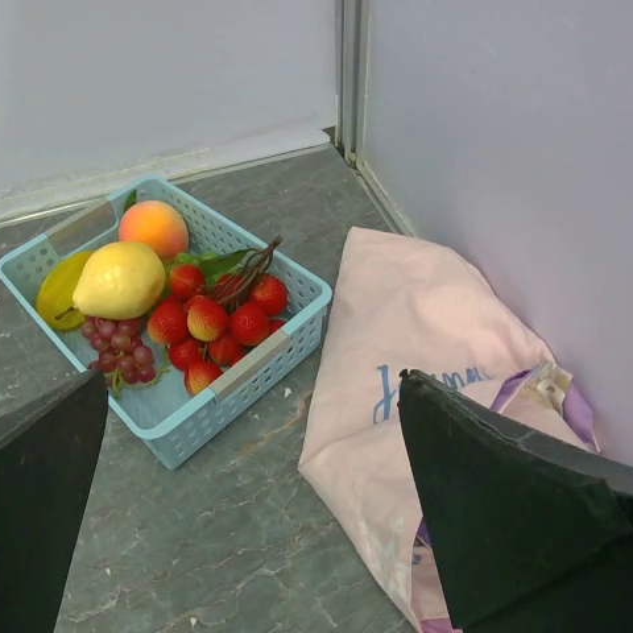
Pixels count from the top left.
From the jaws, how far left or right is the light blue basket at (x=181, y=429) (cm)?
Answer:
5.8 left
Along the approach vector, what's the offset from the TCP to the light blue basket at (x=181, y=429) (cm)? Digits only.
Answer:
10.8
